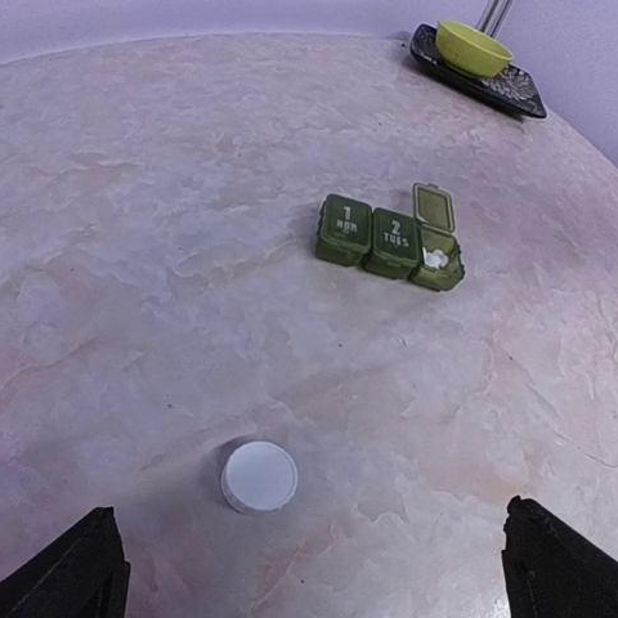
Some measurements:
Straight-line range from the fingertips to the containers located at (379, 240): 18.4 cm.
I need to move sideways to line up with the white cap located at (259, 477), and the move is 2.0 cm left.
The distance from the camera to the white cap located at (259, 477) is 16.9 cm.
